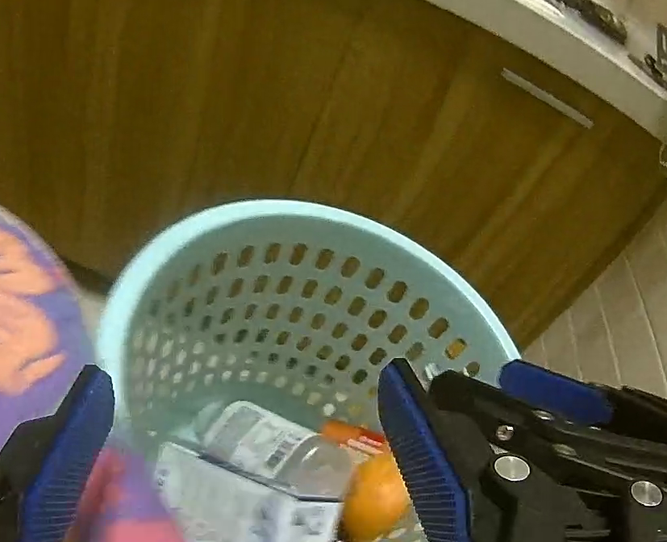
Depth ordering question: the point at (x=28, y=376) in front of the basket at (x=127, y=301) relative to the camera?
Yes
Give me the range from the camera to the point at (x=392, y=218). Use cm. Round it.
70cm
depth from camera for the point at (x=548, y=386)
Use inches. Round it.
8in
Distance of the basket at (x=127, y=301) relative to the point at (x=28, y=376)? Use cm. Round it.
9cm
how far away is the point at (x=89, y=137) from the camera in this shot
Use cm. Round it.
66cm
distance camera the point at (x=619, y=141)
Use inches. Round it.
22in
